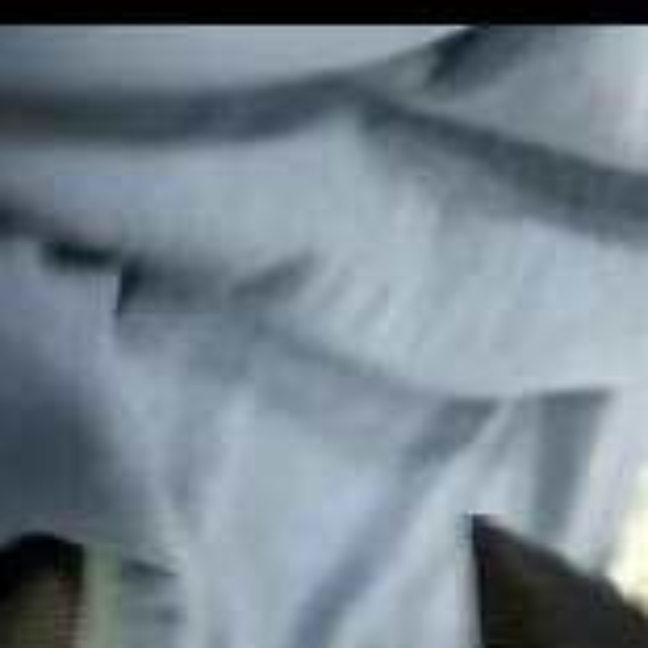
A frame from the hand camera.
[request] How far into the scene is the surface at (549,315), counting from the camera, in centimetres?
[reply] 29.8cm or so.
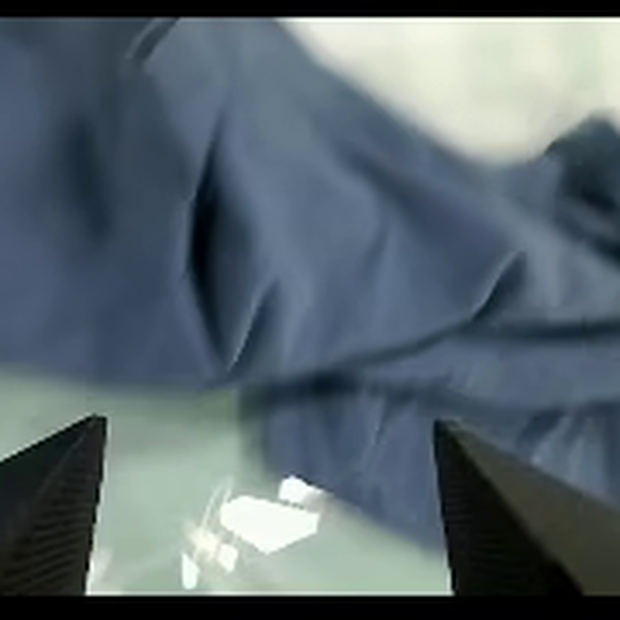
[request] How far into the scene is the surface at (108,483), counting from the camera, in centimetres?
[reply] 33.3cm or so.
